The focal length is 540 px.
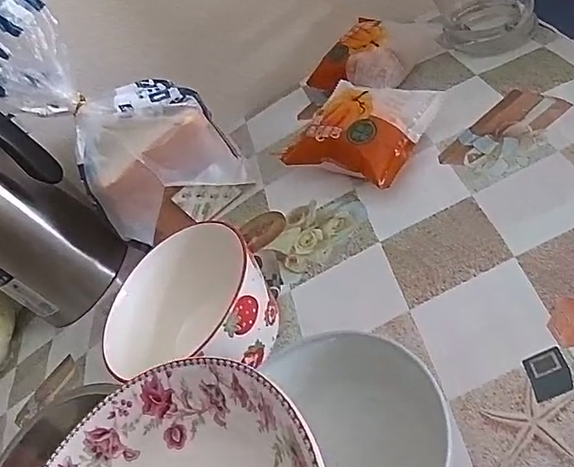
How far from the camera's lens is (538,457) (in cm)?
19.8

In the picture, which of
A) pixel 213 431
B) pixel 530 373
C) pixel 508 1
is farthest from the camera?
pixel 508 1

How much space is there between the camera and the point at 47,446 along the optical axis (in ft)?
1.027

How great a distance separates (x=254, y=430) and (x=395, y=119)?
26.0cm

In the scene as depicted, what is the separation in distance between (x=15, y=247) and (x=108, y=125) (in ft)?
0.466

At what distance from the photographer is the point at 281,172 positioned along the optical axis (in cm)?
44.7

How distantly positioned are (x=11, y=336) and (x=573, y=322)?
55.6 cm

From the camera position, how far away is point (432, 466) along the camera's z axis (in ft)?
0.579

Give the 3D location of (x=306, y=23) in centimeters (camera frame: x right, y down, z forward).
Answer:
(1.8, -21.6, 51.2)

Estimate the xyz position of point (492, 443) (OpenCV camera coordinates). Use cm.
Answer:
(9.4, 9.1, 21.5)

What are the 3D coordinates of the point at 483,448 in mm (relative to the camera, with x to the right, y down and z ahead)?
(90, 93, 215)

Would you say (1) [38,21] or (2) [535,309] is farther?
(1) [38,21]

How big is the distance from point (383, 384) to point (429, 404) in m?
0.031

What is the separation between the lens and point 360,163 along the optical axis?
1.178 ft

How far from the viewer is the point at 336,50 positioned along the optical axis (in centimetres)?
45.7

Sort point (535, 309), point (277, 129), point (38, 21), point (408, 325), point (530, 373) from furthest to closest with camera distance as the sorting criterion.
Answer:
point (277, 129) → point (38, 21) → point (408, 325) → point (535, 309) → point (530, 373)

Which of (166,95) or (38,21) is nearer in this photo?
(38,21)

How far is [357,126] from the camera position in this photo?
1.191 feet

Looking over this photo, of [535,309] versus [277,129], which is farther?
[277,129]

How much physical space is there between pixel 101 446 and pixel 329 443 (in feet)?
0.353

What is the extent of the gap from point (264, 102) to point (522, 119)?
0.925 feet

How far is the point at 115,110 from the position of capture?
405 millimetres

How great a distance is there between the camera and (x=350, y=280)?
0.326 metres
